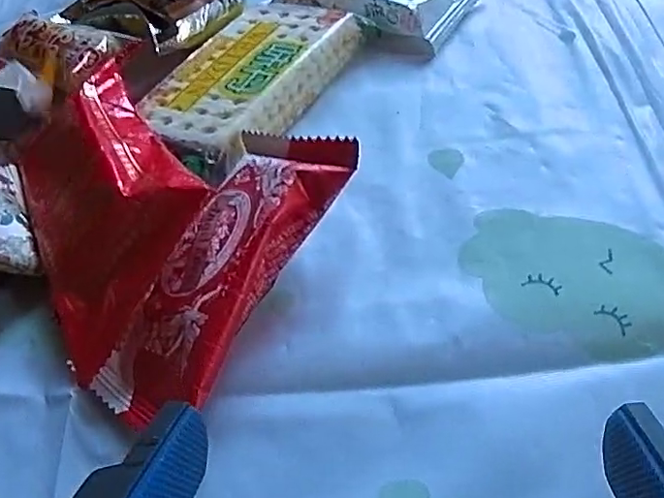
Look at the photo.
Is the cracker packet near (410, 13) located up or down from the red foil packet near (227, 257), as seen in the picture? -> Up
If the red foil packet near (227, 257) were picked up and set down at the cracker packet near (410, 13), which way would it have moved across the image: left or right? -> Right
Based on the image, is the red foil packet near (227, 257) less than 5 cm across? Return a boolean. -> True
If someone dragged the cracker packet near (410, 13) to the red foil packet near (227, 257), would that drag bring the object closer to the camera or farther from it? -> Closer
